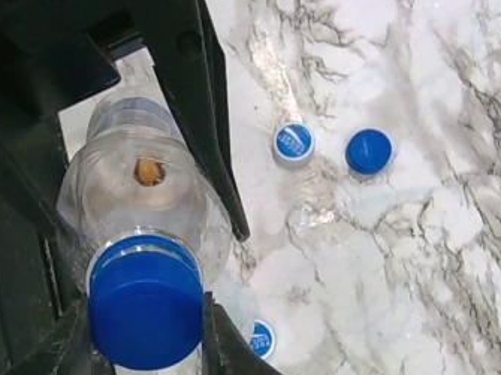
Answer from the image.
What's the distance to the blue-labelled bottle from the camera position in centimetres? Digits only.
15.7

Set the gripper width for the blue cap at pixel (x=145, y=290): how wide is it in centimetres? Digits only.
2.7

Which is closer to where the photo was taken from, the blue label at pixel (x=295, y=138) or the blue cap at pixel (x=145, y=290)?
blue cap

